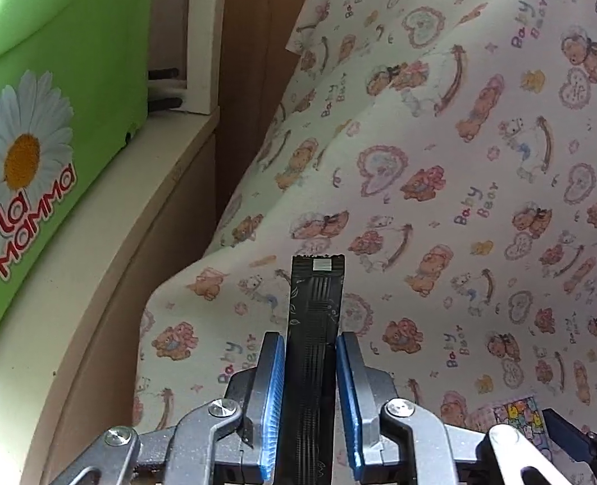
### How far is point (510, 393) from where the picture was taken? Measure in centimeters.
around 22.4 cm

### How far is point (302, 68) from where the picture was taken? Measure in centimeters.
around 34.5 cm

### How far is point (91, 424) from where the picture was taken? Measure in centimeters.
around 21.5 cm

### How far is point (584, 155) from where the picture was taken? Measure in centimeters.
around 17.8 cm

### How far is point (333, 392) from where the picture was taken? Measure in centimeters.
around 10.7 cm

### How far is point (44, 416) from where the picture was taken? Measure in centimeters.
around 15.0 cm

